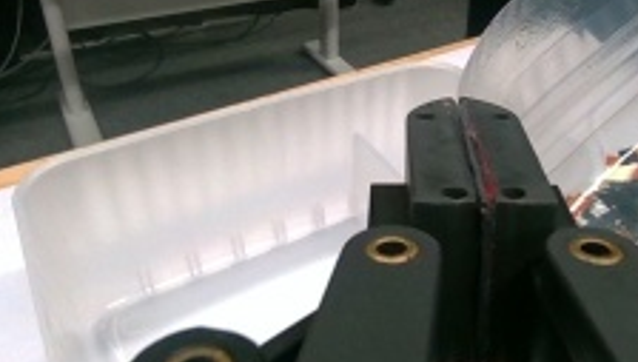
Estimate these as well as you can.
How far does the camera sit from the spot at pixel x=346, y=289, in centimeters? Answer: Its depth is about 6.7 centimetres.
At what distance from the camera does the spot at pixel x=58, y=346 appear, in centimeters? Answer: Around 22.6 centimetres.
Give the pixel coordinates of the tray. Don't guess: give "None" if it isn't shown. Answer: x=206, y=203
